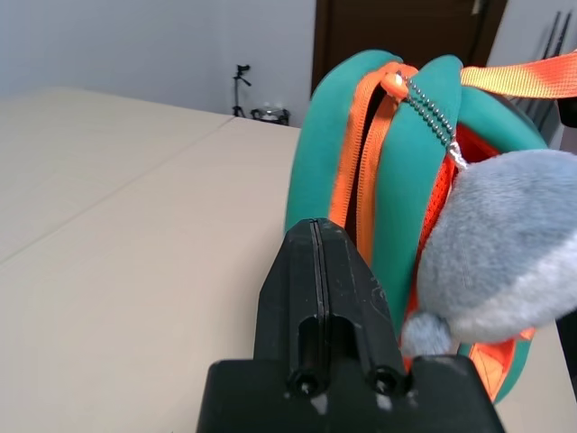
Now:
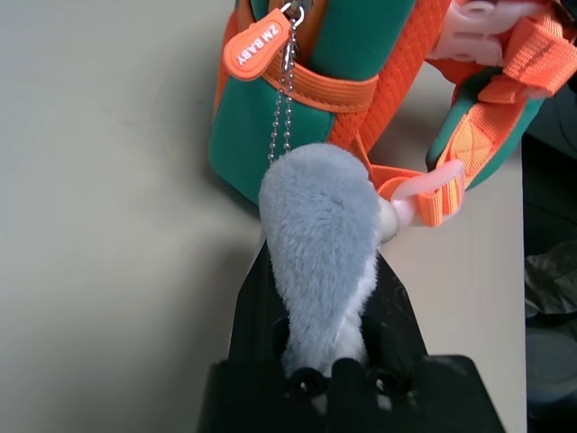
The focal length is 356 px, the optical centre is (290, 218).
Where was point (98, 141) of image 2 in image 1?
[189, 415]
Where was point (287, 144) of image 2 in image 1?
hidden
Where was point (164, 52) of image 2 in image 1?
[219, 303]
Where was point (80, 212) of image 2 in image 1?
out of view
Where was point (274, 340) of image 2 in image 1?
on the gripper
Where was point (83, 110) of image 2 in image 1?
[173, 386]
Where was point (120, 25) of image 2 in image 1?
[184, 288]
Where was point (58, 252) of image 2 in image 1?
out of view
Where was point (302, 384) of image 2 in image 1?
on the gripper
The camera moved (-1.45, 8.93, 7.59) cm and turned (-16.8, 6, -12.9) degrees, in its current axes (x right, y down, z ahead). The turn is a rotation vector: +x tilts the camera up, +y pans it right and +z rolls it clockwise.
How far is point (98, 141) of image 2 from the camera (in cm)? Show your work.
In image 1: (189, 415)
Lens distortion: small
With the camera's turn undone = (189, 415) rotated by (16.8, -6, 12.9) degrees = (131, 272)
Shift in y = 272 − 141 = 131 px
Pixels from centre = 272 − 218 = 54 px
Depth = (focal length × move down − pixels from centre × move ahead) / shift = (356 × 8.93 − 54 × 7.59) / 131 = (3179.08 − 409.86) / 131 = 2769.22 / 131 = 21.1 cm
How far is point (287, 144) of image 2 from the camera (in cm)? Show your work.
In image 1: hidden, so can't triangulate
Depth ≈ 16.1 cm
